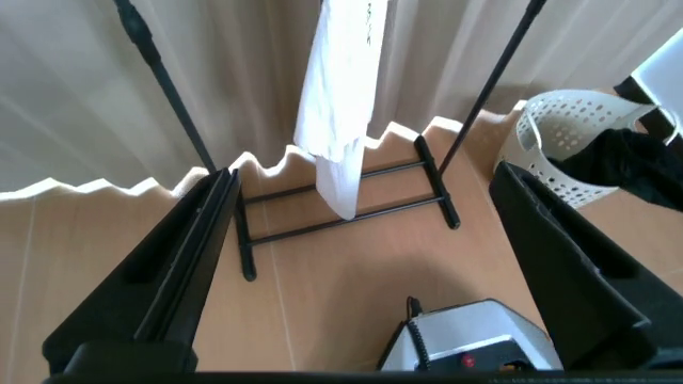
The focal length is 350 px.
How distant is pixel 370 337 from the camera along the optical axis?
111.2 cm

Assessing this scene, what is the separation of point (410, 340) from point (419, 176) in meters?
0.686

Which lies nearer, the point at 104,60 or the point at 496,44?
the point at 104,60

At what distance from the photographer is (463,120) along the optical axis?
1.392 meters

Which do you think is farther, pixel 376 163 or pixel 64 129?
pixel 376 163

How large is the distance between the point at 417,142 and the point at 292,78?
61.8 centimetres

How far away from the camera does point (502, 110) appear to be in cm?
138.5

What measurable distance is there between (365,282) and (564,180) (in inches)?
27.13

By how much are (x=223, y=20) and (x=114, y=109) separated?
0.425 metres

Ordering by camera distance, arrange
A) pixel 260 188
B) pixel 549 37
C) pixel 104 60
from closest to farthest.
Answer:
pixel 104 60
pixel 549 37
pixel 260 188

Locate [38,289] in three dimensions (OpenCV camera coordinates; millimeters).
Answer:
(-1016, 329, 1170)

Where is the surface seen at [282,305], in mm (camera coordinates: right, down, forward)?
(-186, 377, 1156)

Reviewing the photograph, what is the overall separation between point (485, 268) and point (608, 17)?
2.816 ft

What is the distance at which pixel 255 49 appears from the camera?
898mm

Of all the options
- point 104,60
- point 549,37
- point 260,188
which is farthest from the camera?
point 260,188

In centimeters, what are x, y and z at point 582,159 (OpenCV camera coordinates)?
(78.6, -10.8, 110.5)

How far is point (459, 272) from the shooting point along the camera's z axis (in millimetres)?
1209

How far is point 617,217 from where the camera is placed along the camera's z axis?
4.266 feet

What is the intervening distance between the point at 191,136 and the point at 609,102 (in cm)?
129.1

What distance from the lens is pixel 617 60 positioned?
3.959 feet

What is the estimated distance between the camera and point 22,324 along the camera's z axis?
3.667 ft

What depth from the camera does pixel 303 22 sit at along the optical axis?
0.854m

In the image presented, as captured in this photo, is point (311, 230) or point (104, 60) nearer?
point (104, 60)
